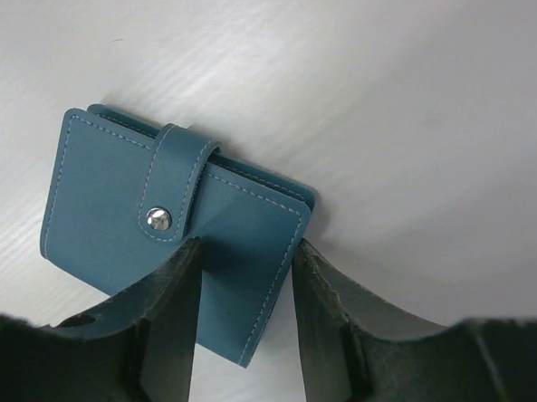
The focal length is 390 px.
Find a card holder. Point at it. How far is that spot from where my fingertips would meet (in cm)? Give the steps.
Where the fingertips would meet: at (246, 245), depth ≈ 15.0 cm
Card holder: at (149, 190), depth ≈ 14.8 cm
Ahead = object depth - fingertip depth = 14.8 - 15.0 = -0.2 cm
Right of the fingertips ≈ -3.7 cm
Down from the fingertips ≈ -2.1 cm
Total distance = √(ahead² + right² + down²) = √((-0.2)² + (-3.7)² + (-2.1)²) = 4.3 cm
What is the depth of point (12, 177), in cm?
19.6
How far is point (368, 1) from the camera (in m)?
0.13
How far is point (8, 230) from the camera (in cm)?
20.4
